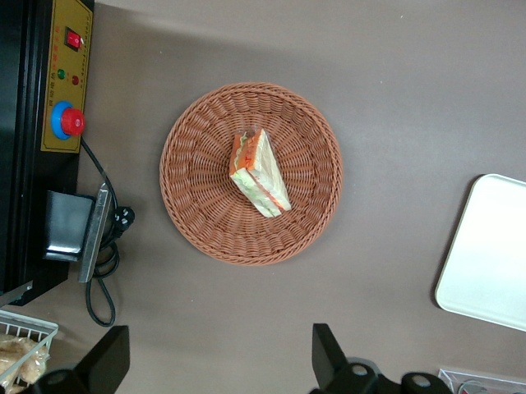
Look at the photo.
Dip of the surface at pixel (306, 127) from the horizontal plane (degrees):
57
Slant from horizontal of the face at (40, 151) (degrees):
89
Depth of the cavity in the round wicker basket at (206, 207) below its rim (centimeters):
4
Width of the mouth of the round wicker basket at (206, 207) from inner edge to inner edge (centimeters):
27
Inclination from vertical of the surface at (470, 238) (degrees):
89
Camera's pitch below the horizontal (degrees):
84
